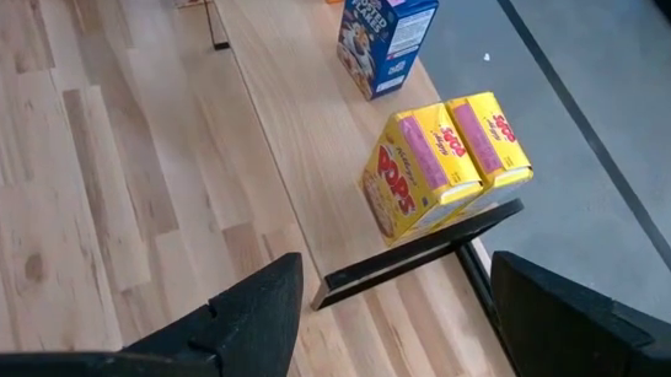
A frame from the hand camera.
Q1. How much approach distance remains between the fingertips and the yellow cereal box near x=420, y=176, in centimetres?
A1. 16.7 cm

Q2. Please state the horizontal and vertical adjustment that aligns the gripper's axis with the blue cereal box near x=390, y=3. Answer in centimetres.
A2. Right: 0.9 cm, then up: 9.1 cm

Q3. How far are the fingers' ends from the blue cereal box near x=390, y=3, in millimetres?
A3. 272 mm

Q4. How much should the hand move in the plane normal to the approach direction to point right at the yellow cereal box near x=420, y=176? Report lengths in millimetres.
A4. Right: 28 mm, then down: 26 mm

